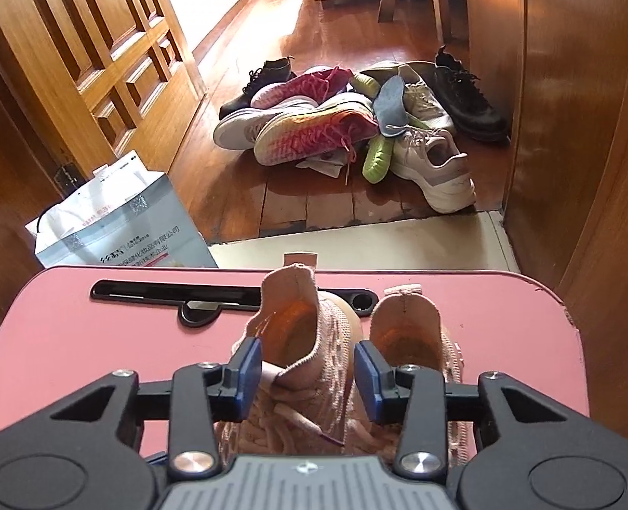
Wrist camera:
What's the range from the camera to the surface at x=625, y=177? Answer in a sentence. It's 0.192 m away.
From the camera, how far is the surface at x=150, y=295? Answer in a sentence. That's 0.338 m.
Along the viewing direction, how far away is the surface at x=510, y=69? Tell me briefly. Roughly 0.613 m.
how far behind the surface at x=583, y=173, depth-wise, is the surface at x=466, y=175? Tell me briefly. 0.309 m.
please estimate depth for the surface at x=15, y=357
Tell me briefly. 0.326 m or so.
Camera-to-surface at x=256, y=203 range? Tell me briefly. Somewhere near 0.827 m.
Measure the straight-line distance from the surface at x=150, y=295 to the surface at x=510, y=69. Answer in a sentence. I'd say 0.715 m.
